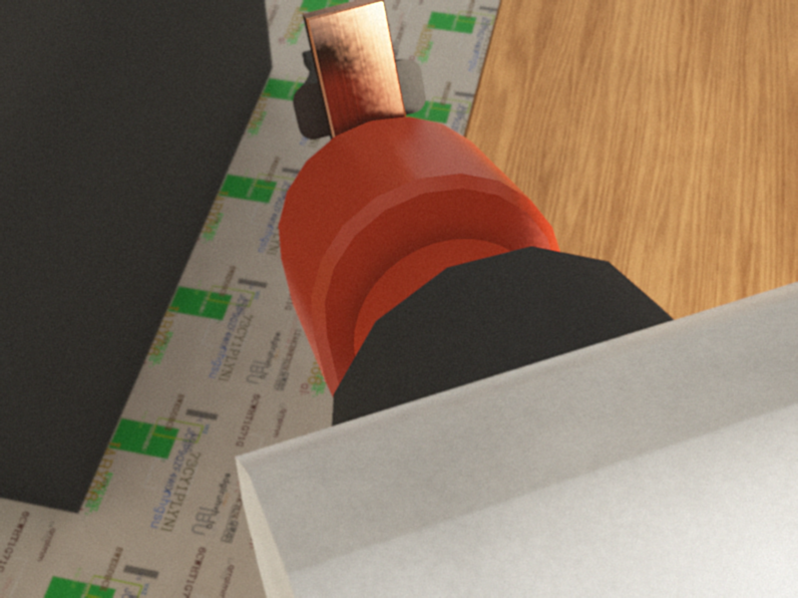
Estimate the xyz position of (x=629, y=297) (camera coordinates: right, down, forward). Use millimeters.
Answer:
(40, 0, 206)

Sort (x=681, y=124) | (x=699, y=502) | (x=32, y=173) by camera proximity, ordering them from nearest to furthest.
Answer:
(x=699, y=502), (x=681, y=124), (x=32, y=173)

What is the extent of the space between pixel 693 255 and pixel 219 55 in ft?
3.164

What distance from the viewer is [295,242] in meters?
0.278

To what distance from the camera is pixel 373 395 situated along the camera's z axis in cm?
20.5

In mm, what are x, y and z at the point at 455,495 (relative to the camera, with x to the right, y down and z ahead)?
(7, 23, 138)

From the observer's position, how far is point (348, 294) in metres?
0.258

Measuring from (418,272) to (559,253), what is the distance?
0.126 feet

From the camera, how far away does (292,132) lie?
5.159 feet

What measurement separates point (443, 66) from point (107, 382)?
69.1 centimetres

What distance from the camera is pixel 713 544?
13.2 cm

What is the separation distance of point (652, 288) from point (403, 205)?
316mm

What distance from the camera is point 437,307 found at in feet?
0.678

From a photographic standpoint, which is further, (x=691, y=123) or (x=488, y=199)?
(x=691, y=123)

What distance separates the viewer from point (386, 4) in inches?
68.49

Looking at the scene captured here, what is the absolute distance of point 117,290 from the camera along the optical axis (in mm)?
1218

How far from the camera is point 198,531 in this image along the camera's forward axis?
1207 mm

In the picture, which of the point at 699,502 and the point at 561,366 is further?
the point at 561,366

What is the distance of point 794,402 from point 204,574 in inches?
43.01

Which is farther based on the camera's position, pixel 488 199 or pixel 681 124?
pixel 681 124

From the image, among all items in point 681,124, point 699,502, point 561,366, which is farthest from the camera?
point 681,124

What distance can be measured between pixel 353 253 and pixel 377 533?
12.6 centimetres

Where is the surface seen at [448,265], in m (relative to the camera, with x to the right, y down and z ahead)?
(0.010, -0.007, 0.244)
